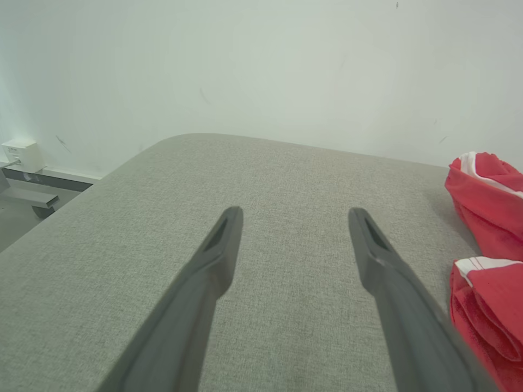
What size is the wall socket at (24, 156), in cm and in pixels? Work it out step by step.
True span ≈ 11.4 cm
Endpoints: (16, 139), (33, 172)
Span in pixels = √((33 - 16)² + (172 - 139)²) = 37 px
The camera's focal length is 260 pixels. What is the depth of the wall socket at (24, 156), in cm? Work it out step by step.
Distance from the camera = focal length · true span / span in pixels = 260 · 11.4 / 37 = 80.1 cm
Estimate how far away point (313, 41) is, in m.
0.548
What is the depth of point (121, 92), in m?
0.665
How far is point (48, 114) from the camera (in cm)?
73.2
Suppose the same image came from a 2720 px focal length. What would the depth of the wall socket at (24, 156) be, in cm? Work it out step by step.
Distance from the camera = focal length · true span / span in pixels = 2720 · 11.4 / 37 = 838.1 cm
